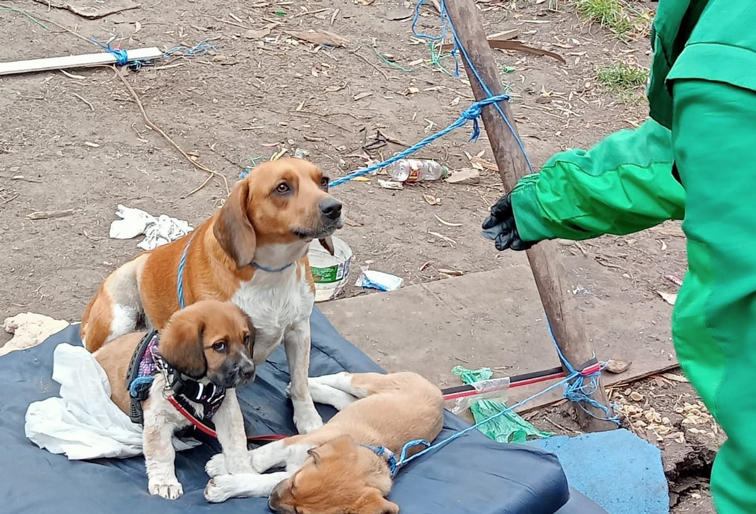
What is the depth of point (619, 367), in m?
5.215
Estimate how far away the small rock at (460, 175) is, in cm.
804.7
